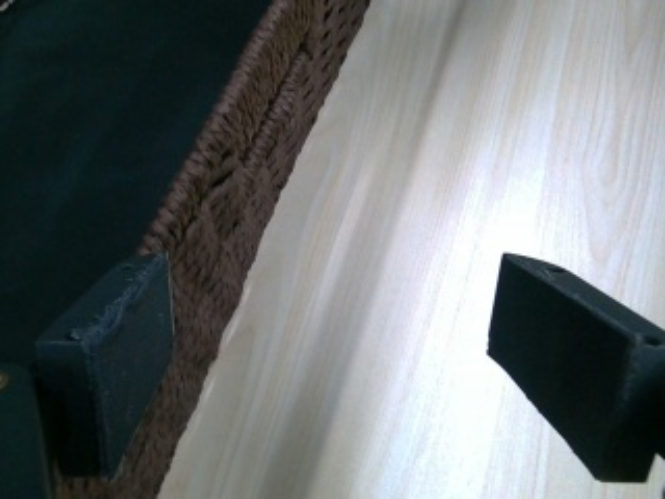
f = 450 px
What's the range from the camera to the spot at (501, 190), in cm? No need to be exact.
27 centimeters
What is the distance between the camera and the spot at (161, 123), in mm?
239 millimeters
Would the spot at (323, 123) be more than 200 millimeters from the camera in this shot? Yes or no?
yes
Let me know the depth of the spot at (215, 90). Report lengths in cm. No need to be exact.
25 centimeters
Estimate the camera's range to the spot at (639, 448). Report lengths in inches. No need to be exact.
3 inches
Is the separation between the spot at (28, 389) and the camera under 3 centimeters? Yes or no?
no
